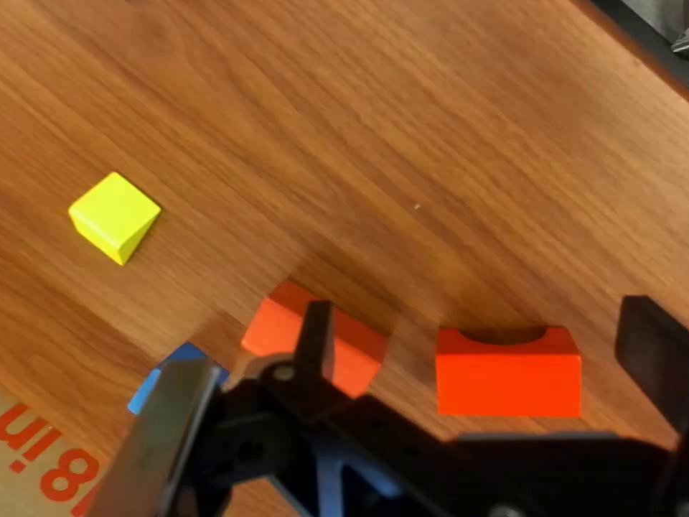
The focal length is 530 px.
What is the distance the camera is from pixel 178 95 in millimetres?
250

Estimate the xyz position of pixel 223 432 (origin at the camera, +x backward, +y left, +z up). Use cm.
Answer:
(-10.5, 2.3, -3.4)

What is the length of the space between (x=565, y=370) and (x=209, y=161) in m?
0.19

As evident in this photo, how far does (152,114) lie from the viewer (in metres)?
0.26

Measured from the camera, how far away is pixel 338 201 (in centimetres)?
24.6

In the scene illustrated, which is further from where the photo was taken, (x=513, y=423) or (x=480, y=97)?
(x=513, y=423)

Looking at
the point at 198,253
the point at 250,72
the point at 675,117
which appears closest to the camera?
the point at 675,117

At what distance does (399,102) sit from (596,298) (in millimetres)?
127

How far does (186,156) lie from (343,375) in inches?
4.99

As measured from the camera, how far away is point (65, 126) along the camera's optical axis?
0.875 ft

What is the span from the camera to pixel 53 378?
311 millimetres

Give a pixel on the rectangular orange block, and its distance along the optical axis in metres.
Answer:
(354, 355), 0.231 metres

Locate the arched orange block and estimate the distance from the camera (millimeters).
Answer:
[507,377], 223 millimeters

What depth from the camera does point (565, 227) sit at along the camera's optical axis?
229 mm

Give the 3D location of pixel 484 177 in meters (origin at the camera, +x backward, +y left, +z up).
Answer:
(-0.231, -0.063, 0.037)

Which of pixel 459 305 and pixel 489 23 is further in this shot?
pixel 459 305

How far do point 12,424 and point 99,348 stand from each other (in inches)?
3.33

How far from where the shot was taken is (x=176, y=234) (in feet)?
0.88

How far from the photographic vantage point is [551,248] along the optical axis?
232 millimetres
